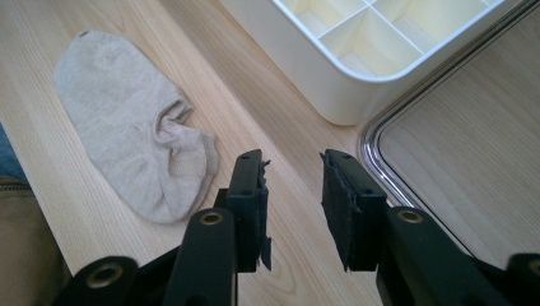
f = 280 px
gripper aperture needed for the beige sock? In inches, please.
I'd put it at 3.4 inches.
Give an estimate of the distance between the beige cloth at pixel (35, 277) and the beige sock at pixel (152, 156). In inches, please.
Somewhere around 5.3 inches.
